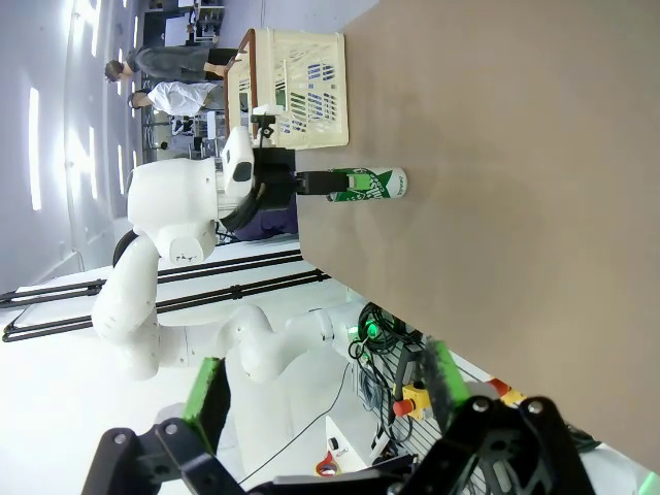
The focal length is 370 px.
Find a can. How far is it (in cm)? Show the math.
Location: (369, 183)
Edge pixels: (366, 168), (367, 199)
Size in pixels = √((367 - 366)² + (199 - 168)²) = 31 px
True size ≈ 4.8 cm
Depth = focal length · true size / size in pixels = 370 · 4.8 / 31 = 57.3 cm
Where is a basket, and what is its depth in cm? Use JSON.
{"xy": [292, 69], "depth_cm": 68.4}
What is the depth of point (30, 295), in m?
1.311
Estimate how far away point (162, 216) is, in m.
0.453
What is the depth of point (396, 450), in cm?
103.3
